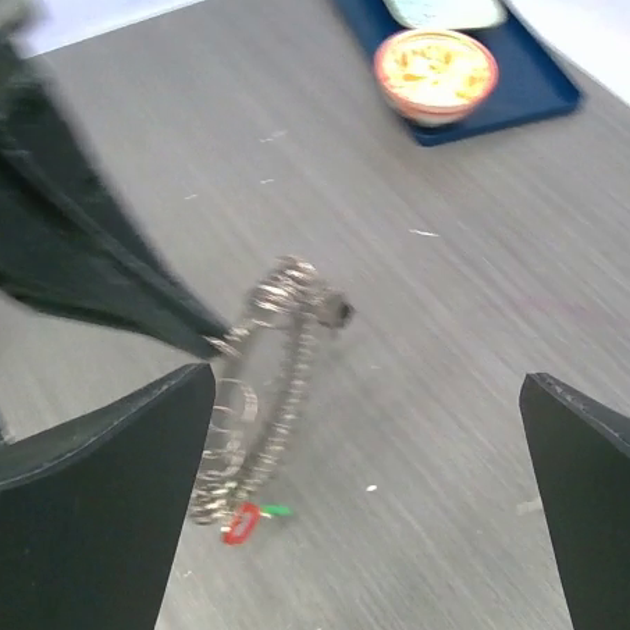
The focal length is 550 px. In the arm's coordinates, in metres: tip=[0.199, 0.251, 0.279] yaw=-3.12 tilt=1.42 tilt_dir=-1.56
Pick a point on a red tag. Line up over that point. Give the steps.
Red tag: pixel (234, 540)
Going straight down, the gripper lands at: (338, 542)
Gap right in the image ≈ -0.071 m
Gap up in the image ≈ 0.000 m
Image right, in the arm's axes = (cos(yaw), sin(yaw)) = (cos(-3.12), sin(-3.12)) = (-1.000, -0.022)
Image up, in the arm's axes = (-sin(yaw), cos(yaw)) = (0.022, -1.000)
Move = gap right × image right + gap up × image up = -0.071 × (-1.000, -0.022) + 0.000 × (0.022, -1.000) = (0.071, 0.002) m
Goal = tip + move = (0.199, 0.251) + (0.071, 0.002) = (0.270, 0.253) m
Length of the move = √(0.071² + 0.002²) = 0.071 m
Lined up to begin with (within 0.02 m)? 0.071 ≥ 0.02, so no
